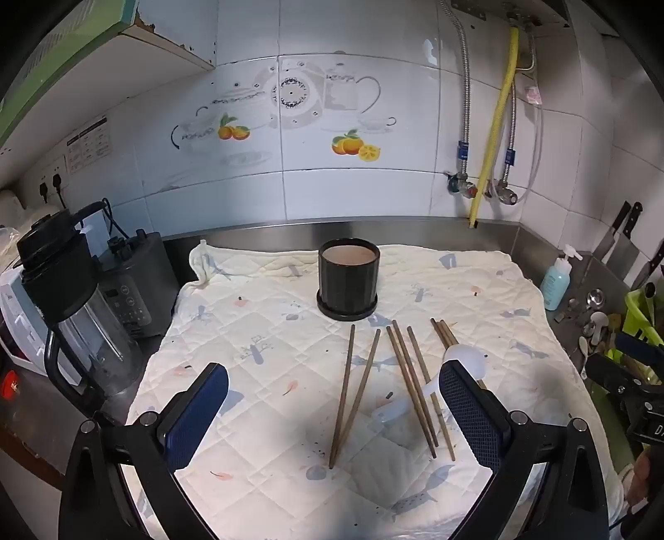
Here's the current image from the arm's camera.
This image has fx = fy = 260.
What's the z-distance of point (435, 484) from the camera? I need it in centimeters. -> The camera is 21.2 cm from point (435, 484).
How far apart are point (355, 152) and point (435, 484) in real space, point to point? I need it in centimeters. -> They're about 56.6 cm apart.
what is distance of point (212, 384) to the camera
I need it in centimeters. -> I'd estimate 9.3 cm.
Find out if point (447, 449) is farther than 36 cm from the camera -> no
